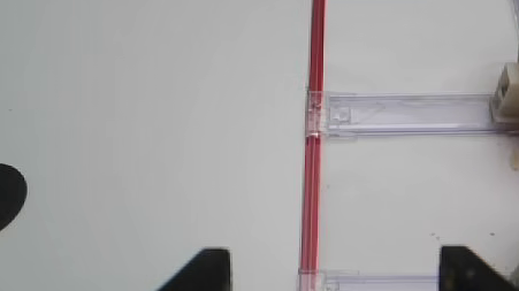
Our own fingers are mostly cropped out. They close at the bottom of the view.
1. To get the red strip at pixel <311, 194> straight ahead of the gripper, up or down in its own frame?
Down.
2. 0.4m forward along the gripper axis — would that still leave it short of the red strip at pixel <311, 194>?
No.
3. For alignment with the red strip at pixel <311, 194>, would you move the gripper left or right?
Left.
